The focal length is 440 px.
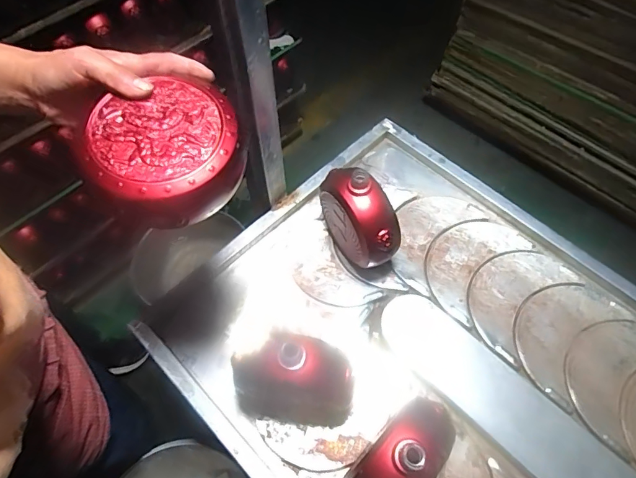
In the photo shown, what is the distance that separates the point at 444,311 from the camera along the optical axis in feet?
2.043

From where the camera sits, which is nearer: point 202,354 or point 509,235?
point 202,354

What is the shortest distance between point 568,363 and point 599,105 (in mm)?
992

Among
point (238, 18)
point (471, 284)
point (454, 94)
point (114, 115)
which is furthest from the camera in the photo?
point (454, 94)

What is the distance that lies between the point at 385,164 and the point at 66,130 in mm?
708

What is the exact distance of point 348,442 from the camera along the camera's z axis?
0.548 meters

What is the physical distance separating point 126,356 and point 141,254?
28.4 centimetres

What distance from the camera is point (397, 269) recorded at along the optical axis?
0.658m

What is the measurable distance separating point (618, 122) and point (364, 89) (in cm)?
82.2

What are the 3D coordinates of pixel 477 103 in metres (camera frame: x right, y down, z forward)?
(0.555, -0.471, 1.552)

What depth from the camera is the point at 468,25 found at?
54.79 inches

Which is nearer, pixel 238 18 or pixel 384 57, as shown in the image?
pixel 238 18

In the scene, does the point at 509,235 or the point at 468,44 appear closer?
the point at 509,235

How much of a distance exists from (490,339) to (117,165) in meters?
0.510

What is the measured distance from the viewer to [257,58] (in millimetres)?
488

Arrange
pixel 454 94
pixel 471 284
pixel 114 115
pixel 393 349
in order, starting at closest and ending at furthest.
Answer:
pixel 114 115 → pixel 393 349 → pixel 471 284 → pixel 454 94

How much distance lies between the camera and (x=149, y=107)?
374 millimetres

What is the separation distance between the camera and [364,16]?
5.252 ft

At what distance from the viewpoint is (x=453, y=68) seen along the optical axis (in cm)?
151.8

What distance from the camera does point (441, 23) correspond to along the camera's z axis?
4.717ft

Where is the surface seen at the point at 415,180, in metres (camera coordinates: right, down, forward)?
(0.167, -0.099, 0.760)

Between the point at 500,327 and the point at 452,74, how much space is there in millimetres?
1167

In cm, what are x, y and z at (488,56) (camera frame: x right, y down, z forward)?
(54.3, -57.9, 141.4)
